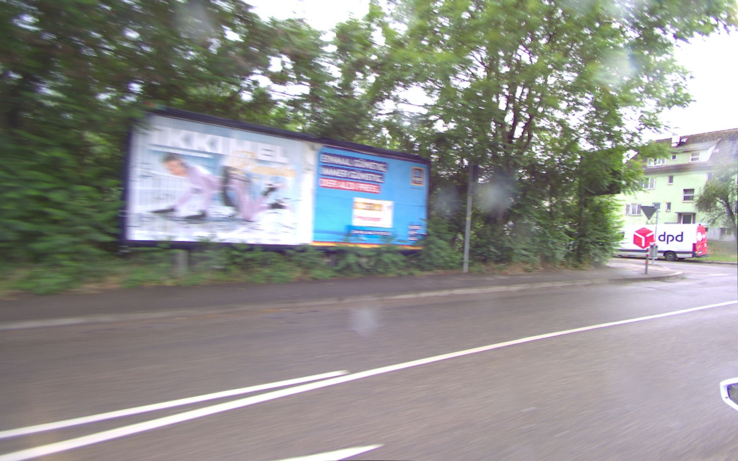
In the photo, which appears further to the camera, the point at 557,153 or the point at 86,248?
the point at 557,153

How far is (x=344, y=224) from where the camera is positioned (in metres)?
10.1

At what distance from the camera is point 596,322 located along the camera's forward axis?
22.5ft

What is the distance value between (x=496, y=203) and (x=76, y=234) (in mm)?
11262

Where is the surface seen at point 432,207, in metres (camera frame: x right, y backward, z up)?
(2.25, -13.88, 0.92)

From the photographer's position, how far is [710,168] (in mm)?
32572

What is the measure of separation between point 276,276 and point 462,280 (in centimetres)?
507

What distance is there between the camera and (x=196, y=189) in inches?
326

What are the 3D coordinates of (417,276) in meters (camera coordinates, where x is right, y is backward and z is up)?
(1.26, -10.52, -1.15)

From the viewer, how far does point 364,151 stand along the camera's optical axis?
1023 centimetres

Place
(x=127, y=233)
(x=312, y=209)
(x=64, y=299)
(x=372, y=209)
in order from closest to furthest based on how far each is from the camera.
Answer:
(x=64, y=299) < (x=127, y=233) < (x=312, y=209) < (x=372, y=209)

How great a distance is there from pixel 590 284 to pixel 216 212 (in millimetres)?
11158

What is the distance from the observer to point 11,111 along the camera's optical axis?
6.22 m

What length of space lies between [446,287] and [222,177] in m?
5.84

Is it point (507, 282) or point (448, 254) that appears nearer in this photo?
point (507, 282)

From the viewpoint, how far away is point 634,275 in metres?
14.0

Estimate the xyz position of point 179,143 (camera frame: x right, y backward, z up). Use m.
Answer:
(-4.08, -8.03, 1.83)

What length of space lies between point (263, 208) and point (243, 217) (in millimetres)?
496

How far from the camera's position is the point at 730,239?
107 feet

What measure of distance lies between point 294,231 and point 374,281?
2383 millimetres

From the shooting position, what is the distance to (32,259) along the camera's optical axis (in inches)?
275

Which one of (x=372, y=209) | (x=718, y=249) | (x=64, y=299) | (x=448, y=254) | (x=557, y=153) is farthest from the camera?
(x=718, y=249)

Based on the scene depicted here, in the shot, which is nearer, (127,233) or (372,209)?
(127,233)
